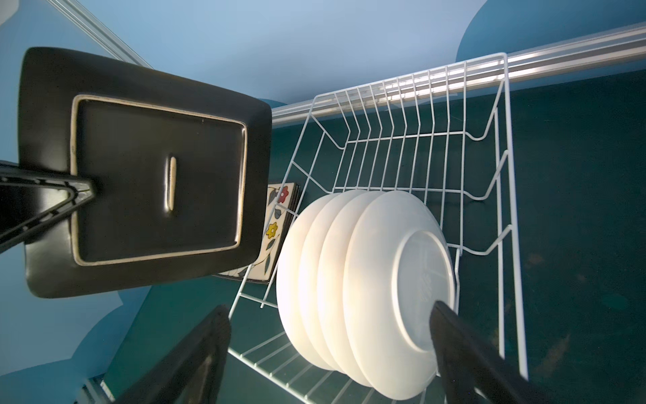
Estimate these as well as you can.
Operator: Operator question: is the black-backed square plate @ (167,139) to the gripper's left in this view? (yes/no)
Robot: yes
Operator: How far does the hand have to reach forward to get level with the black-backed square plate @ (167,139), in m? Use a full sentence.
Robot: Counting only the direction the gripper points, the black-backed square plate @ (167,139) is ahead of the jaw tips by 0.152 m.
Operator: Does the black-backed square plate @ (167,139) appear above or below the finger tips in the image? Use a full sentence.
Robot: In the image, the black-backed square plate @ (167,139) is above the finger tips.
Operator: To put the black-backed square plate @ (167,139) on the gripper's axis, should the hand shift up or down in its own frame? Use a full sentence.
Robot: In the gripper's own frame, the vertical direction toward the black-backed square plate @ (167,139) is up.
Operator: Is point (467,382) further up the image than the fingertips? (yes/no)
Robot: No.
